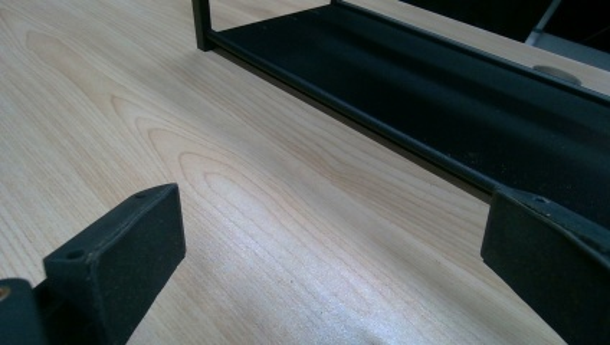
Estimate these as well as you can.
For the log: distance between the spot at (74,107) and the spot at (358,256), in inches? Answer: 10.6 in
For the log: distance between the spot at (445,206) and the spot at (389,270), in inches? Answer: 3.2 in
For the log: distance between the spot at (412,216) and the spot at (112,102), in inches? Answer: 10.8 in
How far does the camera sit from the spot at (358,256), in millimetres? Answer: 198 mm
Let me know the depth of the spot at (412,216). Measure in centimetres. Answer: 22.8 cm
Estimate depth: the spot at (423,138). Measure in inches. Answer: 10.9 in
